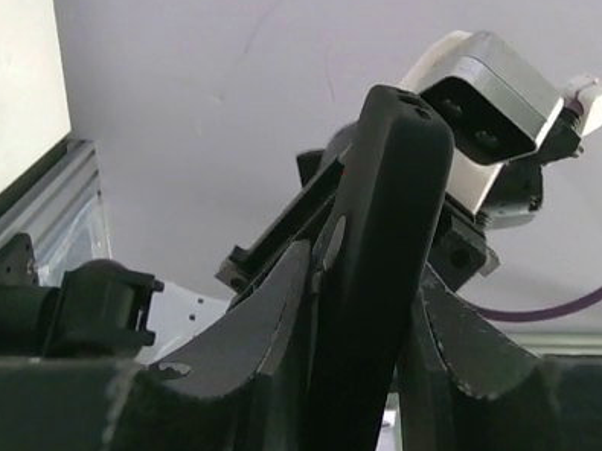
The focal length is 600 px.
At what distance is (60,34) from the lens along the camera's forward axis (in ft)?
2.39

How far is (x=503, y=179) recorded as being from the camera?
0.944 ft

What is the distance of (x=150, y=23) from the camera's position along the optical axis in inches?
28.22

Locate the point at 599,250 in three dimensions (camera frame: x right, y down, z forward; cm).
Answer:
(43.8, 3.8, 84.0)

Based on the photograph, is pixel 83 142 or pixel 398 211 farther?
pixel 83 142

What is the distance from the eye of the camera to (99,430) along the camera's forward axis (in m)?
0.04

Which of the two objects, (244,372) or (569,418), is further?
(244,372)

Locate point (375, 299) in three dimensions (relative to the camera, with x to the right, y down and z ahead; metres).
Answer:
(0.014, 0.013, 0.108)

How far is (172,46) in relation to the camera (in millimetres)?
730

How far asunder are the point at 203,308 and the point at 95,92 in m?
0.37

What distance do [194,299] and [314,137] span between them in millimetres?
316

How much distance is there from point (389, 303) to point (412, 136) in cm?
3.1

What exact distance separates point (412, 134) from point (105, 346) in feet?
1.48

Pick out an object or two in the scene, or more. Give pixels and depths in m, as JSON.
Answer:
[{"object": "case", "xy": [389, 191], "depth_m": 0.103}]

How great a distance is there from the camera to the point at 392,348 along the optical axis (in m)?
0.11

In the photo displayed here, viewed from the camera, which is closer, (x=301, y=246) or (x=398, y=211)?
(x=398, y=211)

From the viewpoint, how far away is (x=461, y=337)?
0.09 meters

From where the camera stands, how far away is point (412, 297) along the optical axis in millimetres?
108
